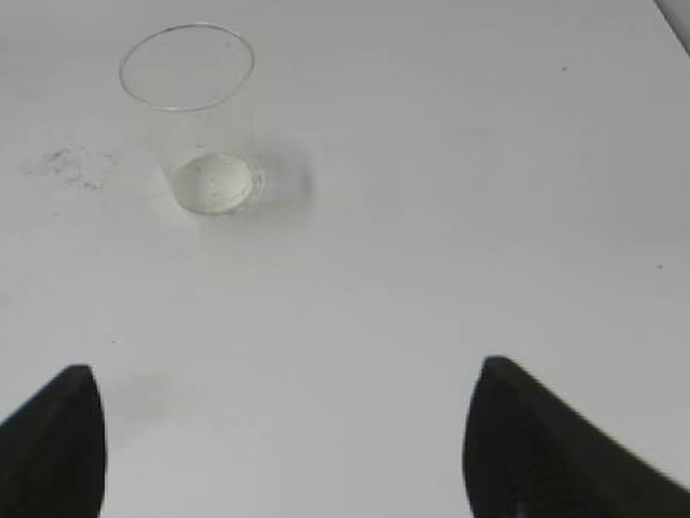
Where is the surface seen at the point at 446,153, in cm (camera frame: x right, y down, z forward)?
(6.4, -6.7, 47.3)

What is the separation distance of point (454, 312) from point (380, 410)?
7.1 centimetres

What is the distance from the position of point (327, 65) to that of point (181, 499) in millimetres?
321

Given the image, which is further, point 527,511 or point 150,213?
point 150,213

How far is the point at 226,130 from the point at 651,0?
358mm

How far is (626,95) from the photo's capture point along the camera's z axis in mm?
504

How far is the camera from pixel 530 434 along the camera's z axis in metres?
0.098

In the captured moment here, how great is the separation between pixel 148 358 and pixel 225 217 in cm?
10.3

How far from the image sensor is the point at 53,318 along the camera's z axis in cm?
39.7

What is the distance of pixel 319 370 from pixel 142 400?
0.091 meters

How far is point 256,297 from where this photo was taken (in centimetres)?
40.6

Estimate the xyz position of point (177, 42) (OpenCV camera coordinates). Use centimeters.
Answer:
(-9.4, -12.1, 40.8)

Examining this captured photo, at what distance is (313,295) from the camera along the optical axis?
407 mm

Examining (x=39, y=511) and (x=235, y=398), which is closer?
(x=39, y=511)

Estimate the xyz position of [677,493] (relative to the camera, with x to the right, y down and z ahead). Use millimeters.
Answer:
(37, 26, 85)

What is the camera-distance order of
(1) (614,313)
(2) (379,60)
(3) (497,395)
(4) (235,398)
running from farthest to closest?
(2) (379,60)
(1) (614,313)
(4) (235,398)
(3) (497,395)

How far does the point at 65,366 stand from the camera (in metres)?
0.379

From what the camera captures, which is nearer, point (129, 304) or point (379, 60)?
point (129, 304)

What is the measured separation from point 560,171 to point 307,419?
224 millimetres

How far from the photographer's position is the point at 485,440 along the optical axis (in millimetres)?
113

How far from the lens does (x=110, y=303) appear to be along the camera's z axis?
40.3 cm

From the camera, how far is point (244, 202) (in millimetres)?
448

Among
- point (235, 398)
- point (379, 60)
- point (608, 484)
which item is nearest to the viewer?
point (608, 484)
